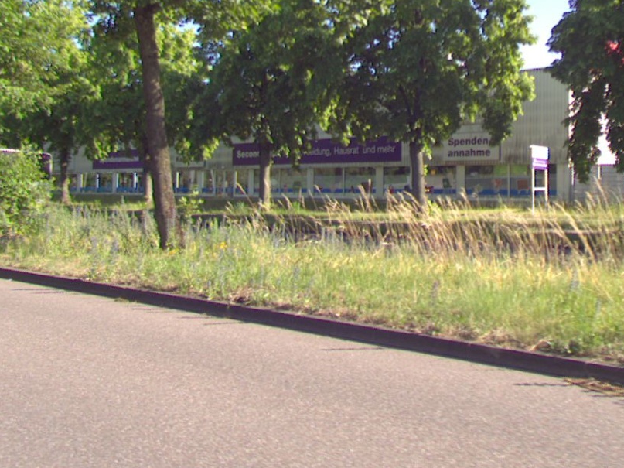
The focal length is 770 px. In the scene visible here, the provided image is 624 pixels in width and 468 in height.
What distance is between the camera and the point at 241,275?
921 centimetres

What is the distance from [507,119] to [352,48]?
6775 mm

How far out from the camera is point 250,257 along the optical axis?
1119 cm

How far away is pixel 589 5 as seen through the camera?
24.5 metres

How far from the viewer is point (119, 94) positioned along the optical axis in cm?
4357

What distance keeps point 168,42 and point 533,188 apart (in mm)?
21802

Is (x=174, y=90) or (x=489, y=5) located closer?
(x=489, y=5)

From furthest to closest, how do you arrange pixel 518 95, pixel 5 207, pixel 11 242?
pixel 518 95, pixel 5 207, pixel 11 242

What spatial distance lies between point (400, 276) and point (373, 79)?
24148 mm

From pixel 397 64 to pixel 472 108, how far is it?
13.0 ft

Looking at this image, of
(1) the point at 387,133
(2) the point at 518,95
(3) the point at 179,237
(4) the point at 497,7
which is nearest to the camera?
(3) the point at 179,237

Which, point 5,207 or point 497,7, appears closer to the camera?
point 5,207

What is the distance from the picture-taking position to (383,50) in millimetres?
32449

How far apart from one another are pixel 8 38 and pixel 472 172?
93.8ft

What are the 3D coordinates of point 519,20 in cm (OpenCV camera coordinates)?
(848, -844, 3045)

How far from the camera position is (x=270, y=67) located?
35.0 meters

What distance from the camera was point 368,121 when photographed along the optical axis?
3626 centimetres

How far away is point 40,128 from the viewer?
49441mm

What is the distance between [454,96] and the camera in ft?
96.8

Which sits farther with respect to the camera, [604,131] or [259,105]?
[259,105]

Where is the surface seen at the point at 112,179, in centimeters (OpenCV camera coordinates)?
(-1650, -448, 6515)

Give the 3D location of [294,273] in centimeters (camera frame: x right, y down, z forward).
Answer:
(-21, 46, 954)

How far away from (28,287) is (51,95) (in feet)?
32.7
